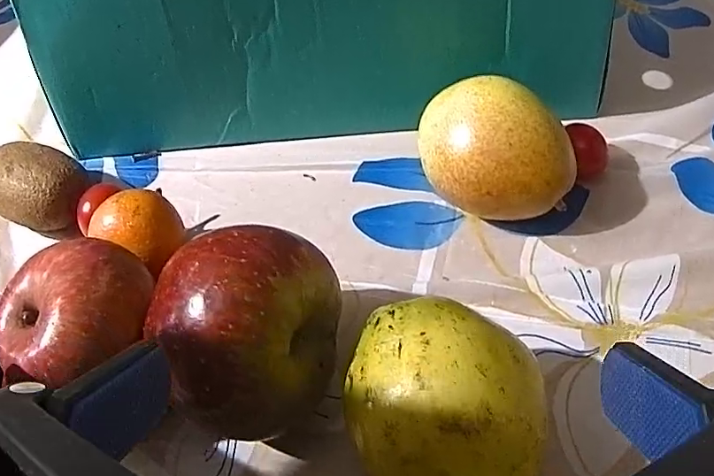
Q: For a 4 centimetres opening, is the yellow-red mango narrow enough?
[1] No
[2] Yes
A: 1
Q: The green-yellow pear seen at (445,409) is how far from the yellow-red mango seen at (494,145)?
[1] 11.7 centimetres
[2] 19.8 centimetres
A: 1
